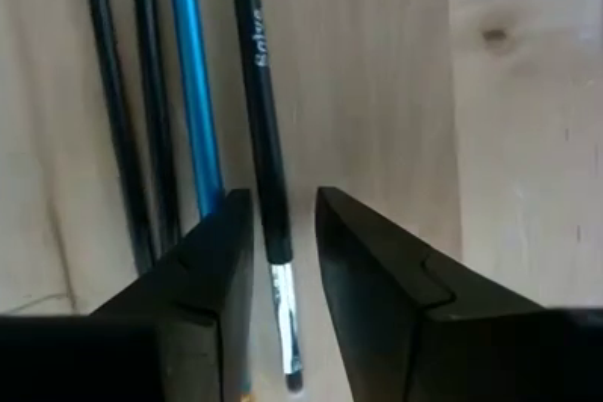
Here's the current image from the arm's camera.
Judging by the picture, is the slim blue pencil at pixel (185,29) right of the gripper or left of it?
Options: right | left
left
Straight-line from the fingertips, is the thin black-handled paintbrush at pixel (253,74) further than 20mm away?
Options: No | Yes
Yes
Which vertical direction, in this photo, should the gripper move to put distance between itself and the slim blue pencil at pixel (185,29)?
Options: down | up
down
